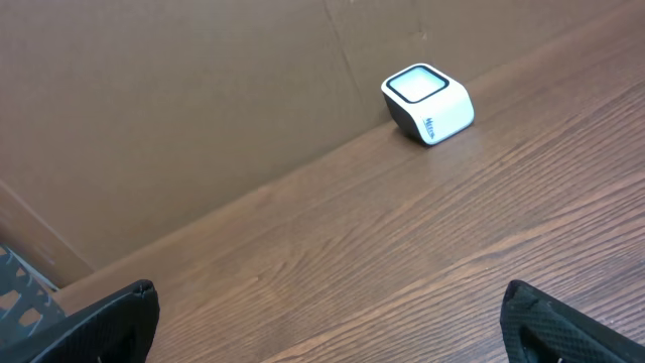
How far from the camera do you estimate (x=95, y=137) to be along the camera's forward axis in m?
0.574

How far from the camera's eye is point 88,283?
60.9cm

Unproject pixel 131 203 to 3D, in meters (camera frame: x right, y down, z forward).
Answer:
(-0.375, 0.039, 0.633)

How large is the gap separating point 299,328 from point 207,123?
1.372ft

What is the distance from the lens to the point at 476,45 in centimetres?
60.6

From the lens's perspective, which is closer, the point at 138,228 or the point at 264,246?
the point at 264,246

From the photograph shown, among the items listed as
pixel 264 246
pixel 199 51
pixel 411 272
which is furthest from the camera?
pixel 199 51

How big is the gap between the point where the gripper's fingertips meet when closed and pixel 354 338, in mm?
210

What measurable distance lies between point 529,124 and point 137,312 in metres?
0.479

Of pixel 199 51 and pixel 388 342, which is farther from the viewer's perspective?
pixel 199 51

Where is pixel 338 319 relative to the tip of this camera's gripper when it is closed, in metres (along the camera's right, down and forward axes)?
(0.014, 0.093, 0.208)

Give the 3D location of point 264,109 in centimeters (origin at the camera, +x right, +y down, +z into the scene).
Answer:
(-10.9, -13.4, 59.7)

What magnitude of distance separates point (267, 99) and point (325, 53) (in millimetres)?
129

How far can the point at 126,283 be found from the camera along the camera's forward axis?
1.776ft

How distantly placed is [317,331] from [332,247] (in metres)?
0.110

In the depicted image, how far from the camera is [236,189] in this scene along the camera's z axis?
0.652 m

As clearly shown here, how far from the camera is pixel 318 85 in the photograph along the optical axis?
0.593 meters

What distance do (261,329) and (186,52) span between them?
1.478 feet

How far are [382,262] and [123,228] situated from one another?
22.03 inches

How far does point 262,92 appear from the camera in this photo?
22.98 inches

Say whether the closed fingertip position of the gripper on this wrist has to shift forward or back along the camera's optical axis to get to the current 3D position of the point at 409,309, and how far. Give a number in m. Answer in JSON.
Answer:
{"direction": "forward", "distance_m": 0.184}

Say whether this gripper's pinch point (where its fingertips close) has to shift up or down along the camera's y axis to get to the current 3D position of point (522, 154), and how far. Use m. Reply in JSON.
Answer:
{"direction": "up", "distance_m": 0.067}

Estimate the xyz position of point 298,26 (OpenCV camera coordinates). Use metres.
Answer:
(-0.043, -0.263, 0.548)

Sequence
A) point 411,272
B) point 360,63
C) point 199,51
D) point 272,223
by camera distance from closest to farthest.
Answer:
point 411,272, point 272,223, point 199,51, point 360,63

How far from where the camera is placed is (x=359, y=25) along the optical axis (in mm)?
562

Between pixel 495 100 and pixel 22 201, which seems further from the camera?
pixel 22 201

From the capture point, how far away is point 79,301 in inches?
22.14
